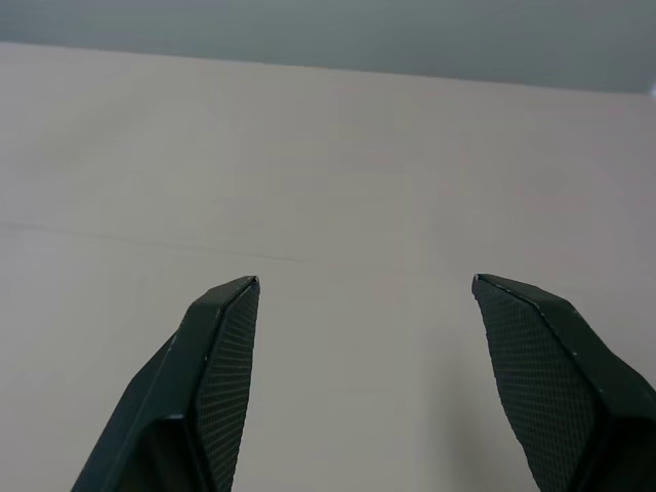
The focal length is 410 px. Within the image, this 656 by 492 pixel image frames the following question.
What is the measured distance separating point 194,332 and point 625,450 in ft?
0.223

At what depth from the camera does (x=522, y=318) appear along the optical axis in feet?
0.256

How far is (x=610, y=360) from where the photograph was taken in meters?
0.063

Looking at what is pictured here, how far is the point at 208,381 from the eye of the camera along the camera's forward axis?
6.3cm

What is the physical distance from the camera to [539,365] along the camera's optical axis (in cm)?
7.1

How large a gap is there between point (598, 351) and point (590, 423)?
0.040 feet

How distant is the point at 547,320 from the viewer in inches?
2.79

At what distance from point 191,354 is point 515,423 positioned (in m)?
0.064

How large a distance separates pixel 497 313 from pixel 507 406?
0.019m

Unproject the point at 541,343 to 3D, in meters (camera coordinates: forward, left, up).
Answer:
(0.071, -0.039, -0.017)

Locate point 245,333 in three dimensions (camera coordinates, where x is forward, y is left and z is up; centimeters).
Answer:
(8.5, 1.6, -1.8)

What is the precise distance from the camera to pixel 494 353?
9.2 cm

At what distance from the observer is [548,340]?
6.9 cm

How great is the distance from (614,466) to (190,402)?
2.45 inches

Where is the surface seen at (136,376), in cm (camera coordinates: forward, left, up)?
(6.5, 3.0, -2.1)

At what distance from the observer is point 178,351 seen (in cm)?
6.6

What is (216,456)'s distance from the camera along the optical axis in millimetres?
65
